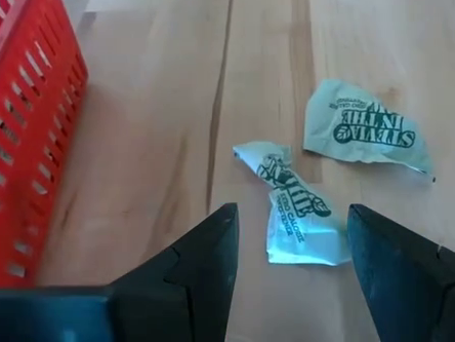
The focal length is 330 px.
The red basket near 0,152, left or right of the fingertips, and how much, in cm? 8.7 cm to the left
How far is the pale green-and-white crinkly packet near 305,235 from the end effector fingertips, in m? ~0.007 m
